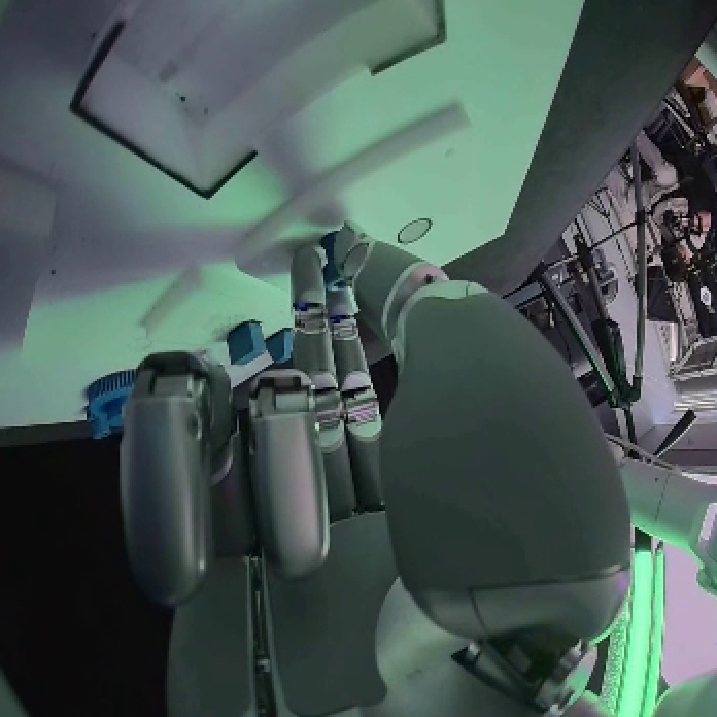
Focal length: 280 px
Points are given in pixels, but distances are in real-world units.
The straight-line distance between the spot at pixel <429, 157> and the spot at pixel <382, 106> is 31 millimeters.
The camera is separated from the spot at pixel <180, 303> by 126 millimeters.
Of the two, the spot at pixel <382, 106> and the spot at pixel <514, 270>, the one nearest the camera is the spot at pixel <382, 106>.
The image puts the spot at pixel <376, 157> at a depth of 96 millimeters.
